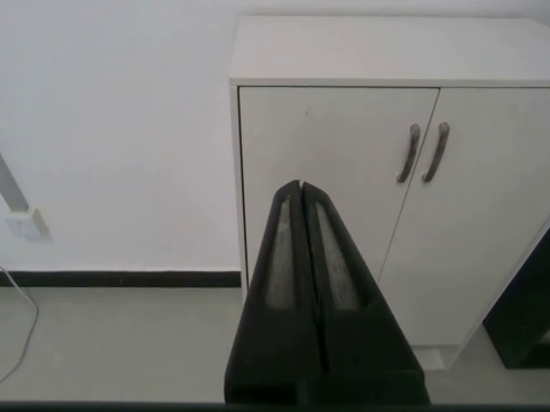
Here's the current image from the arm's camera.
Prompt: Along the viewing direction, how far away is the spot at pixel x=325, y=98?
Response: 41.1 cm

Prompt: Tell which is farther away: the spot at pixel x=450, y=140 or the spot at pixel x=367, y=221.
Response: The spot at pixel x=367, y=221

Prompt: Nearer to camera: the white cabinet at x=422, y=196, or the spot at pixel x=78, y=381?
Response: The white cabinet at x=422, y=196

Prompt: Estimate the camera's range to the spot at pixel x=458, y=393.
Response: 85.7 cm

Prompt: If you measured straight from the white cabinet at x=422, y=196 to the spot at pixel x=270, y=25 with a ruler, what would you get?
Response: 32.2 cm

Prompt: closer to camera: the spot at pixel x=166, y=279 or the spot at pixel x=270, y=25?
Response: The spot at pixel x=270, y=25

